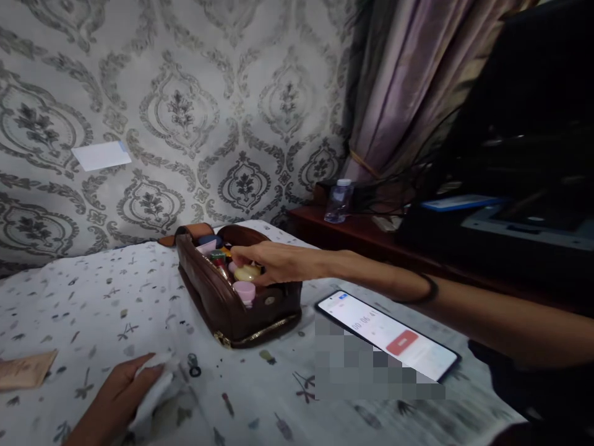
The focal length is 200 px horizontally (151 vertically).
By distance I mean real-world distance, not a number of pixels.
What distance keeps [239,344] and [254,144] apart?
694 mm

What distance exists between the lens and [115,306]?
0.316 m

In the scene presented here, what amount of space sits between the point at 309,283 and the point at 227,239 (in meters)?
0.222

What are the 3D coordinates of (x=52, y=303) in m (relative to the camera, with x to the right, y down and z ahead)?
(-0.547, 0.266, 0.273)

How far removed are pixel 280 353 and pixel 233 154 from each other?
2.158 ft

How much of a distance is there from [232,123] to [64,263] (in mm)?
792

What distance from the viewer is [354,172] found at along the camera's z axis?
101.9cm

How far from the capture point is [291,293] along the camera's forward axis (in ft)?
1.126

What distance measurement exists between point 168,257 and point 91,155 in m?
0.432

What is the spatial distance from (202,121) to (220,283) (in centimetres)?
56.8

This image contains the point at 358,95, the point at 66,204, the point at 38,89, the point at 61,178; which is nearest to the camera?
the point at 38,89

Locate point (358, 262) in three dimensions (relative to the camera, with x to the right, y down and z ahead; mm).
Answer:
(58, 56, 260)

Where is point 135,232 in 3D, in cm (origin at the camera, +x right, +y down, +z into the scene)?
(-52.0, 4.7, 51.9)

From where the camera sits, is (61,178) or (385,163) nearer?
(61,178)

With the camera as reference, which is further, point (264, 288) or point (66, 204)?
point (66, 204)

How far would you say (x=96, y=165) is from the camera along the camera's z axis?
1.161 feet

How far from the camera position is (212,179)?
0.611m

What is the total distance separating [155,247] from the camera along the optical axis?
52.9 cm

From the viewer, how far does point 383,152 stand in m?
0.966

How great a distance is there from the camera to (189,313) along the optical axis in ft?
1.130

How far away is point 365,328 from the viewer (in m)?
0.405

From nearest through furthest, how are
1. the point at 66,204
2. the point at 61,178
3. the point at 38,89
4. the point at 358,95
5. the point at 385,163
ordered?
1. the point at 38,89
2. the point at 61,178
3. the point at 66,204
4. the point at 358,95
5. the point at 385,163

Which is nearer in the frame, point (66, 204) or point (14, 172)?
point (14, 172)
